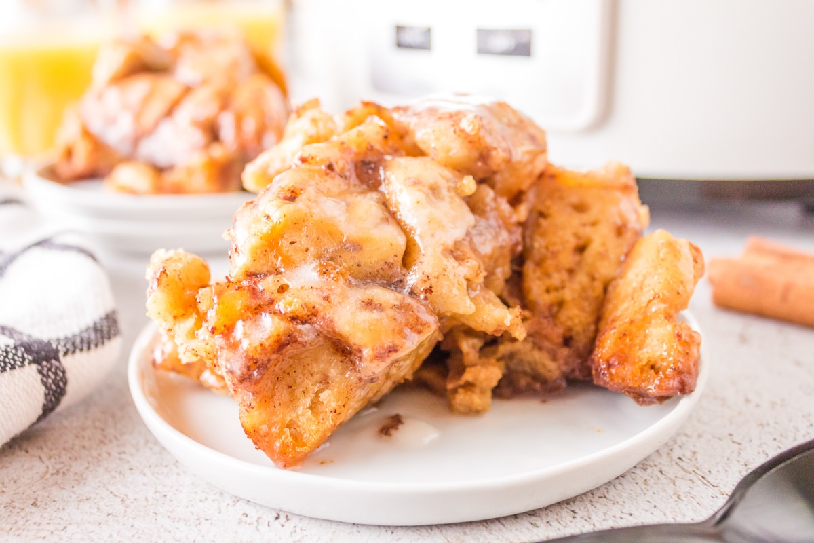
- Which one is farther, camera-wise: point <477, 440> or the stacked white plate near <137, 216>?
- The stacked white plate near <137, 216>
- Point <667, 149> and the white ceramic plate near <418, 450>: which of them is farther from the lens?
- Point <667, 149>
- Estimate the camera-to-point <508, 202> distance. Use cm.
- 35.1cm
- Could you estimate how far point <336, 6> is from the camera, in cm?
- 54.6cm
